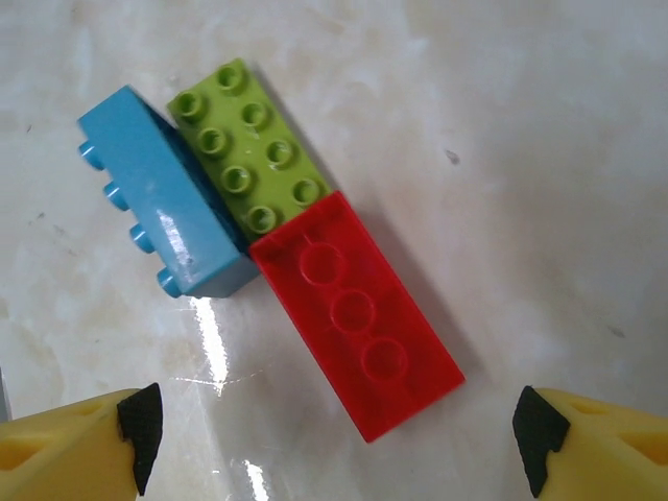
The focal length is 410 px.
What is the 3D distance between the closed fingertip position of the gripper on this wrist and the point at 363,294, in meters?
0.03

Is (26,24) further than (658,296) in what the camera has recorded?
Yes

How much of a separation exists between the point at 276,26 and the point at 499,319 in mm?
132

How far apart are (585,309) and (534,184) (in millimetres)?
44

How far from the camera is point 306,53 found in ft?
0.49

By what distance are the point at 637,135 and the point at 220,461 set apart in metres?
0.18

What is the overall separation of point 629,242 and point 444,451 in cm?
9.0

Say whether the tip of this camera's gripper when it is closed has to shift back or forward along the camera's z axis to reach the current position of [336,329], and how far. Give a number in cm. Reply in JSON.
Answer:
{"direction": "forward", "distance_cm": 2.4}

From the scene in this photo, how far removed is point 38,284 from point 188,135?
0.252 ft

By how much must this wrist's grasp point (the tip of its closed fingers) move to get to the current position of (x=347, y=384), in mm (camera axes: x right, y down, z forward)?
(3, 0, 20)

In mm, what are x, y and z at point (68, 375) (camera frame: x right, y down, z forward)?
(-92, 42, 141)

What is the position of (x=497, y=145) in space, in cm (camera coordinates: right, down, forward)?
(5.6, -3.8, 14.0)

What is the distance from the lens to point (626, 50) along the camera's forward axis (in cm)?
14.1

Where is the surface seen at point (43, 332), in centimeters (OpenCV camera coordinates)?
(-10.3, 2.7, 14.3)

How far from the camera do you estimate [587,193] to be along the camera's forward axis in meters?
0.14

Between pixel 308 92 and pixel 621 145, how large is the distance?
4.29 inches

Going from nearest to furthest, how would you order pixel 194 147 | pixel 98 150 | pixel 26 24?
pixel 98 150
pixel 194 147
pixel 26 24

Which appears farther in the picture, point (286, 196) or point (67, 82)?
point (67, 82)

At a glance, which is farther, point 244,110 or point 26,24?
point 26,24

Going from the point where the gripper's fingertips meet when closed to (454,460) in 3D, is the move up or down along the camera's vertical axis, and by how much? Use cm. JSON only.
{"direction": "down", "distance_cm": 2.9}

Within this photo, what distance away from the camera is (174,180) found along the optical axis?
0.12 meters

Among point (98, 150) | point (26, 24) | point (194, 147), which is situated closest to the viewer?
point (98, 150)

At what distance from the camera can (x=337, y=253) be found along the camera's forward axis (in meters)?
0.12

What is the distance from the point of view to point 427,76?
5.73 inches

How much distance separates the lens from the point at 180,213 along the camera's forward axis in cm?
11.4

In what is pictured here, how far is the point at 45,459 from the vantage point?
62mm

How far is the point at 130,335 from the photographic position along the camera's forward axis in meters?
0.14
